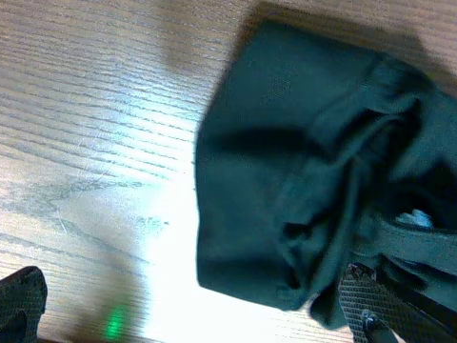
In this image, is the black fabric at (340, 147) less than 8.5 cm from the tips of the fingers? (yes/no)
no

